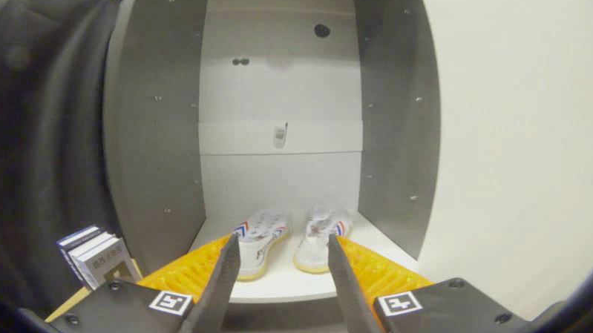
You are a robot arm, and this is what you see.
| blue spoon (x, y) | blue spoon not found |
